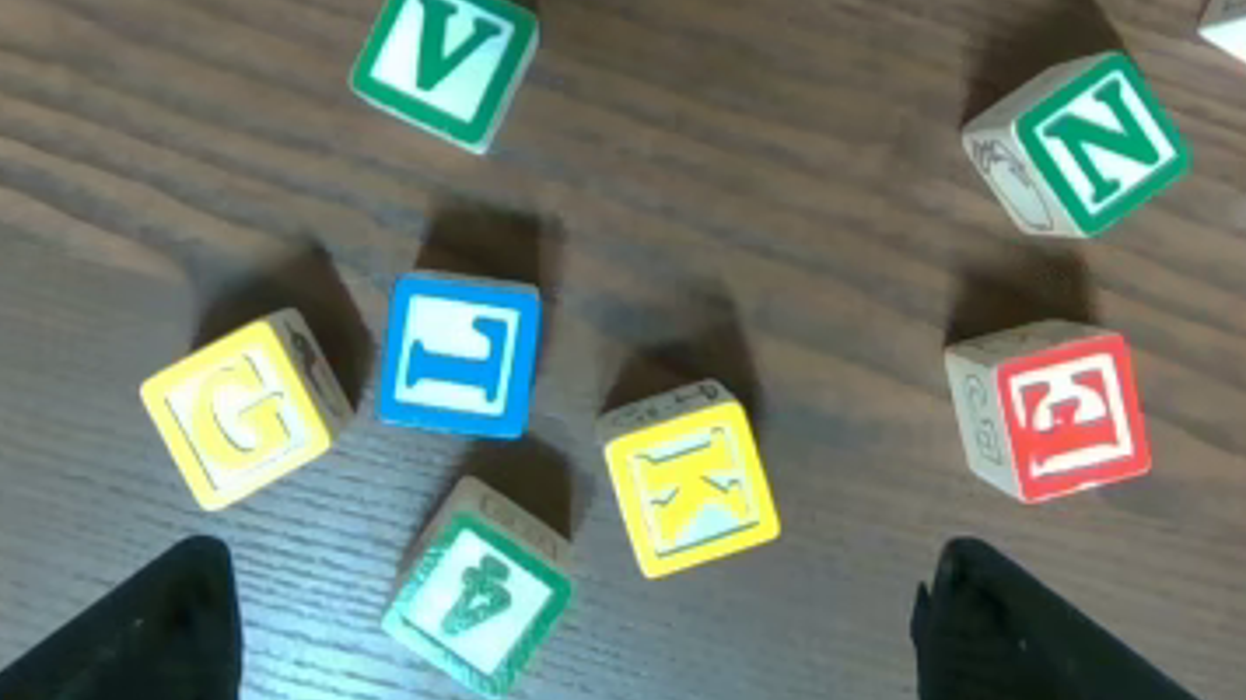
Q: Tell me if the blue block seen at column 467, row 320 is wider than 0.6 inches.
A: Yes.
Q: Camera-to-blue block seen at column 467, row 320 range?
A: It's 9.1 inches away.
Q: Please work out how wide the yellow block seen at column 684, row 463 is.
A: Close to 1.2 inches.
